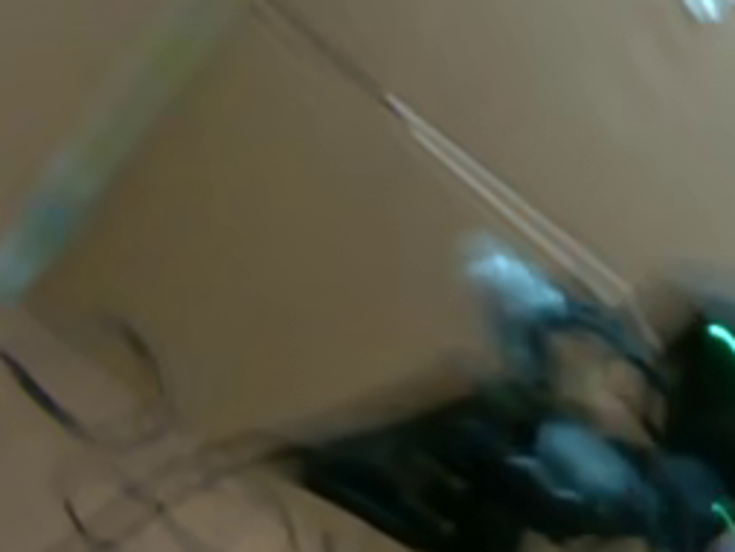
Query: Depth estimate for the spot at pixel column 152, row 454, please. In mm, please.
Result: Approximately 1022 mm.
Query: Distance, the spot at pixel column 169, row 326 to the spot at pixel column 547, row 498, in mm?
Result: Approximately 750 mm.
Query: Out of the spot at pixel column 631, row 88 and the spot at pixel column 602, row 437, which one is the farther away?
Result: The spot at pixel column 631, row 88.
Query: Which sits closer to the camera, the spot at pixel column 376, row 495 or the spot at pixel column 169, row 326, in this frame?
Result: The spot at pixel column 376, row 495.
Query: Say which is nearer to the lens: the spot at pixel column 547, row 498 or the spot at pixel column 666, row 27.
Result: The spot at pixel column 547, row 498.
